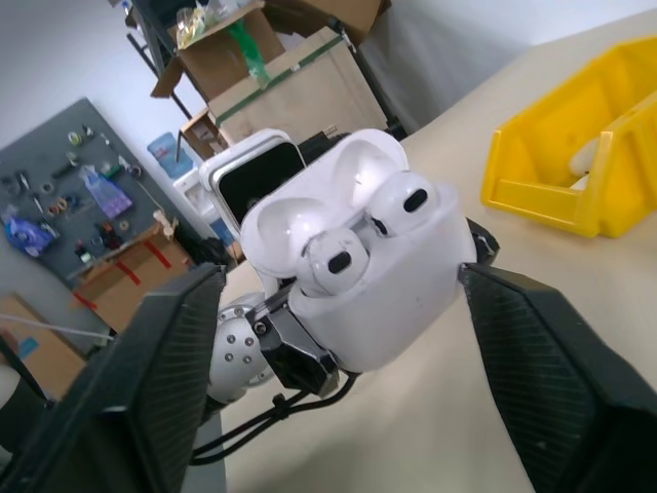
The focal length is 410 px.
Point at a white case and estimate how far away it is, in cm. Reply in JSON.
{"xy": [395, 288], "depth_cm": 10.8}
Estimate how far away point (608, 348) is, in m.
0.06
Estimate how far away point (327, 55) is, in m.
1.02
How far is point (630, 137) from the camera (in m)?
0.26
